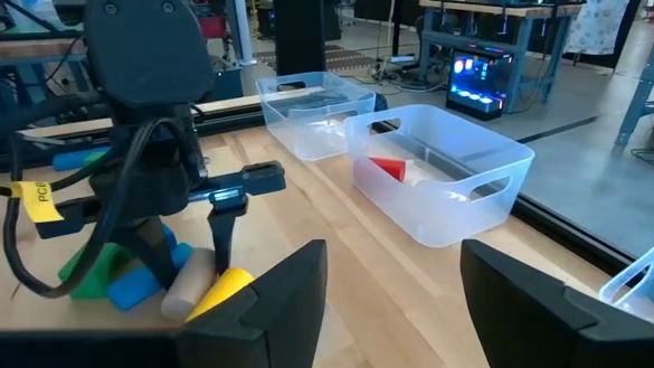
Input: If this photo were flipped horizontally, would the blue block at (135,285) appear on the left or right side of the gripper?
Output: Right
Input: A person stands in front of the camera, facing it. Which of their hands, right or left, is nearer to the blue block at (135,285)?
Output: Right
